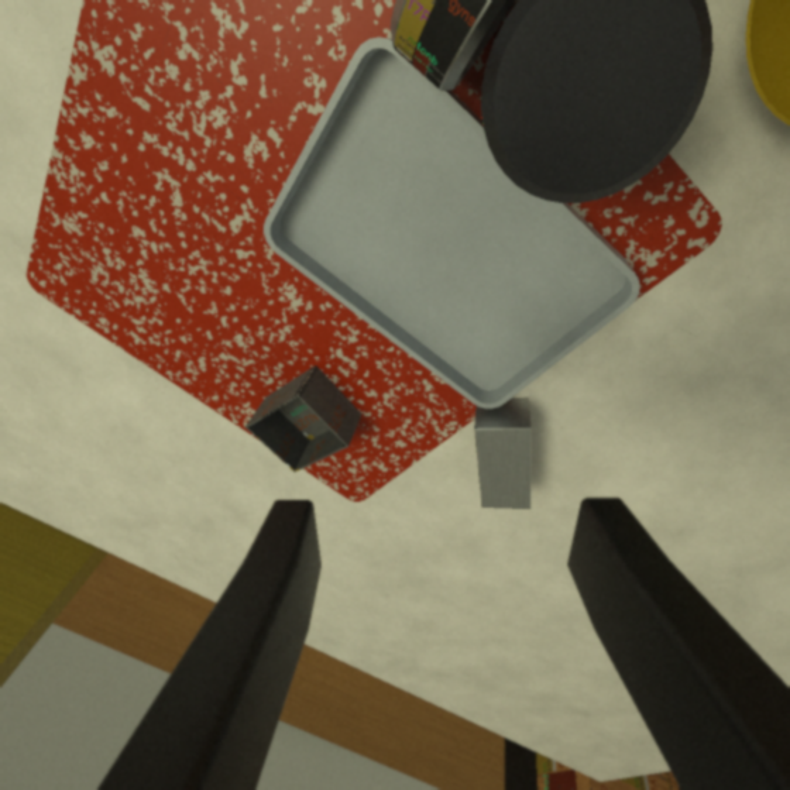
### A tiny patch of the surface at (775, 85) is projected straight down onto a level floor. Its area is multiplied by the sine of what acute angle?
36 degrees

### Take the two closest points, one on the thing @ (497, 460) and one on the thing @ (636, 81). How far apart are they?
17.2 centimeters

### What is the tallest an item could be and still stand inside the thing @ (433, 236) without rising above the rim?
1.8 centimeters

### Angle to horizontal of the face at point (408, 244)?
0 degrees

